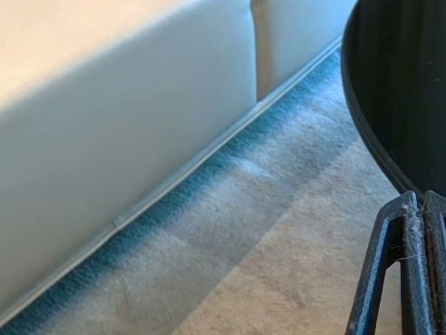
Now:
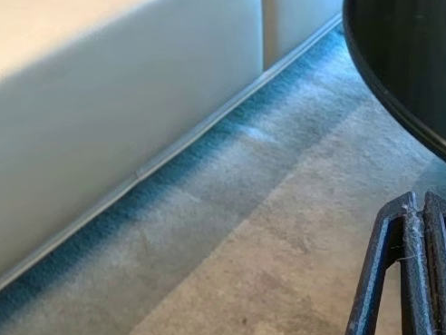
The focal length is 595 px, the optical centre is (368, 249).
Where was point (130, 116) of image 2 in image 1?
[105, 164]
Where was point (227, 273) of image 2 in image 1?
[213, 330]
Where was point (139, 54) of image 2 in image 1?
[114, 97]
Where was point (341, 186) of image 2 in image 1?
[339, 229]
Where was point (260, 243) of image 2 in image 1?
[251, 295]
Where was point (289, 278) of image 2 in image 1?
out of view
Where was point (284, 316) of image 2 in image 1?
out of view
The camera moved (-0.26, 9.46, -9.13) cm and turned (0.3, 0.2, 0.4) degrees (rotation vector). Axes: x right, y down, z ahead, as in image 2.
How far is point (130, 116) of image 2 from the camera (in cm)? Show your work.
Same point in image 1: (105, 164)
Lens distortion: small
With the camera's turn undone = (105, 164) rotated by (-0.3, -0.2, -0.4) degrees = (102, 169)
Shift in y = 169 - 116 = 53 px
Pixels from centre = 169 - 249 = -80 px
Depth = (focal length × move down - pixels from centre × move ahead) / shift = (595 × 9.46 - (-80) × (-9.13)) / 53 = (5628.7 - 730.4) / 53 = 4898.3 / 53 = 92.4 cm
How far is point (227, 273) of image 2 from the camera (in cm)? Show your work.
Same point in image 1: (213, 330)
Lens distortion: small
With the camera's turn undone = (213, 330) rotated by (-0.3, -0.2, -0.4) degrees = (211, 334)
Shift in y = 334 - 273 = 61 px
Pixels from centre = 334 - 249 = 85 px
Depth = (focal length × move down - pixels from centre × move ahead) / shift = (595 × 9.46 - 85 × (-9.13)) / 61 = (5628.7 - (-776.05)) / 61 = 6404.75 / 61 = 105.0 cm
